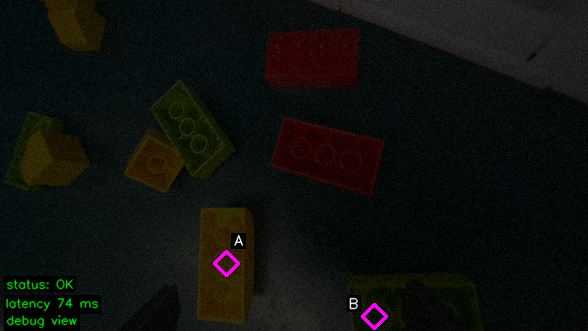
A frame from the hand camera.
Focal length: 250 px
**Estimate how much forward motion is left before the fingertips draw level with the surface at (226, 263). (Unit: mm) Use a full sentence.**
Looking down the gripper's axis, the fingertips are behind the surface at (226, 263) by 59mm.

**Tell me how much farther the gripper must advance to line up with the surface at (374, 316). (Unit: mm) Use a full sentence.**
The approach-axis offset between the TCP and the surface at (374, 316) is 25mm.

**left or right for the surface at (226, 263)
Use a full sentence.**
For alignment with the surface at (226, 263), the direction of travel is left.

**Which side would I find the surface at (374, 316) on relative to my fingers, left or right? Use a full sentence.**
To bring the tool in line with the surface at (374, 316), nudge it right.

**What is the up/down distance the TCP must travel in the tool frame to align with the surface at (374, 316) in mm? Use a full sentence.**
In the gripper frame, the vertical correction needed to align with the surface at (374, 316) is 51mm down.

